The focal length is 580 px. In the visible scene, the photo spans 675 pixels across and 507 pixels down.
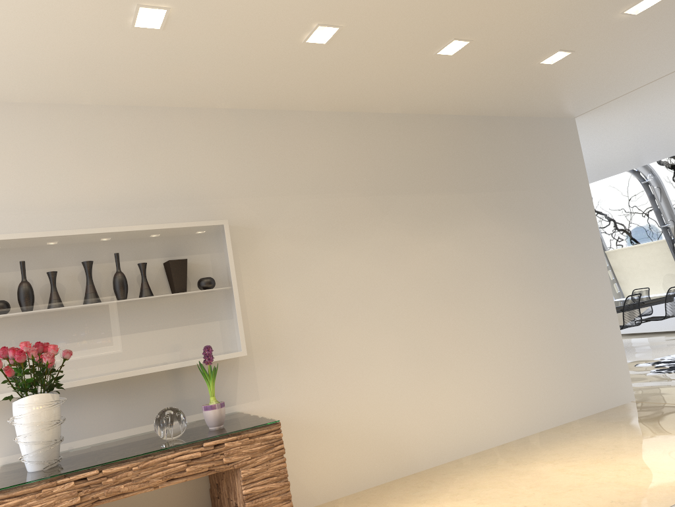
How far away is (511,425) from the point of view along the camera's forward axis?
16.4ft

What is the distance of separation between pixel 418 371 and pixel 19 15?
3.53m

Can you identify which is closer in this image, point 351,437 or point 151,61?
point 151,61

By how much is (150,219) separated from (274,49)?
1.38 metres

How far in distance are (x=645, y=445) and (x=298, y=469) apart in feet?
8.21

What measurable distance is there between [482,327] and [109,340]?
120 inches

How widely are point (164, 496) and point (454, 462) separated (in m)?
2.22

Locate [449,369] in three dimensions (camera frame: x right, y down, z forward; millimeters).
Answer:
(923, 950, 4801)

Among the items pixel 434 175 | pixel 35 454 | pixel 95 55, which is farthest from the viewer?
pixel 434 175

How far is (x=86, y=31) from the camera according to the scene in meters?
2.99

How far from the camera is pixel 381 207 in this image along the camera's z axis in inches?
188

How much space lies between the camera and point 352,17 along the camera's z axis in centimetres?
328

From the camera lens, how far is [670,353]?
27.6 ft

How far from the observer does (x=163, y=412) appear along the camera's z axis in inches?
125

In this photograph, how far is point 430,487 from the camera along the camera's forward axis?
4.08 m

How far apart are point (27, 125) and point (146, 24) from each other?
3.96 ft

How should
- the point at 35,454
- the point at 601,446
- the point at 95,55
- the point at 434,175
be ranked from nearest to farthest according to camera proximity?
the point at 35,454
the point at 95,55
the point at 601,446
the point at 434,175

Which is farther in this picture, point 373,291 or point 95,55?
point 373,291

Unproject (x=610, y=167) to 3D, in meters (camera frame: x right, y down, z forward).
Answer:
(4.30, -1.35, 9.19)

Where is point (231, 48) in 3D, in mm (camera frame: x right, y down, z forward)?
(-621, -1194, 3410)

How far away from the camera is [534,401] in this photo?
5.16m

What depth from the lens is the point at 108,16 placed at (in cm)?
289

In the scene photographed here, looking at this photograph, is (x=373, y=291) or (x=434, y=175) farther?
(x=434, y=175)
